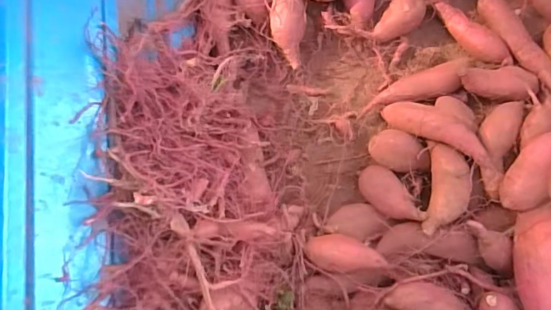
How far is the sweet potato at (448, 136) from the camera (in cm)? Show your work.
Endpoints: (381, 113), (494, 165)
Actual size ≈ 15.5 cm
Size in pixels = √((494 - 381)² + (165 - 113)²) = 124 px
Focal length ≈ 450 px
Depth = focal length × actual size / size in pixels = 450 × 15.5 / 124 = 56.2 cm
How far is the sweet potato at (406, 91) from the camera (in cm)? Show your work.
Endpoints: (363, 107), (463, 74)
Actual size ≈ 13.9 cm
Size in pixels = √((463 - 363)² + (107 - 74)²) = 105 px
Depth = focal length × actual size / size in pixels = 450 × 13.9 / 105 = 59.6 cm
